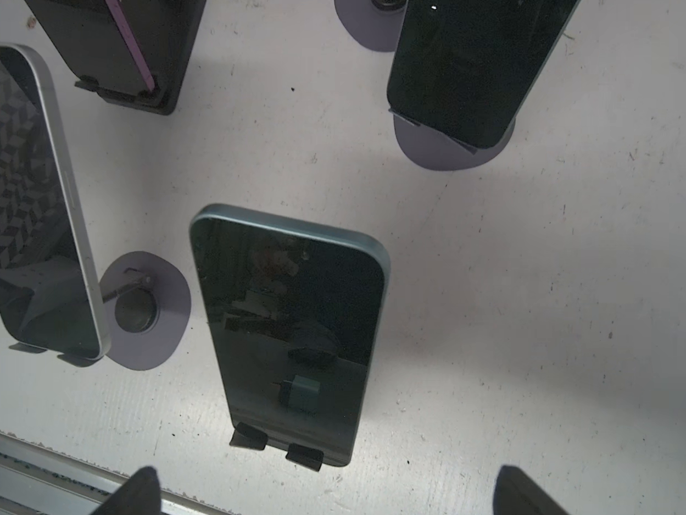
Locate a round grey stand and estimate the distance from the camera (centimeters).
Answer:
(148, 310), 26.9 centimeters

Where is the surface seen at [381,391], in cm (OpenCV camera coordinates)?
(2.6, 8.6, 25.2)

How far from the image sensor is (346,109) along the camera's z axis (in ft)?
0.93

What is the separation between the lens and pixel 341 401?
16.5cm

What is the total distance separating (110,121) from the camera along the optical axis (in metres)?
0.30

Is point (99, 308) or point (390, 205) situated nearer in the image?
point (99, 308)

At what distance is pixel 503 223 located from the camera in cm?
26.0

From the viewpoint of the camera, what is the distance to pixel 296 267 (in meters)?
0.13

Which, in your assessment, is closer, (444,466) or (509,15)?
(509,15)

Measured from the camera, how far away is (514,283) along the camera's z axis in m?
0.25

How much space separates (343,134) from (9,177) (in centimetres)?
20.3

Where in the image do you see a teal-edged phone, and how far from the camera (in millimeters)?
(291,333), 145 millimeters

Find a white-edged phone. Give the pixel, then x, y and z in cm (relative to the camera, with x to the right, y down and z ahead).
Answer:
[12,196], at (-16.1, -2.8, 16.8)

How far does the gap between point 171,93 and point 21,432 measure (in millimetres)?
288

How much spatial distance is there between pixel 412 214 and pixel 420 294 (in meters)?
0.05

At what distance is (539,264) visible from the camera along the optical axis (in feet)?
0.83

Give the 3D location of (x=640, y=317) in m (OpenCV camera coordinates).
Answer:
(0.183, 0.035, 0.244)

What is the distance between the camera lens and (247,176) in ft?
0.93

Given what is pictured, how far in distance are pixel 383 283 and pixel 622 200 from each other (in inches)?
8.48
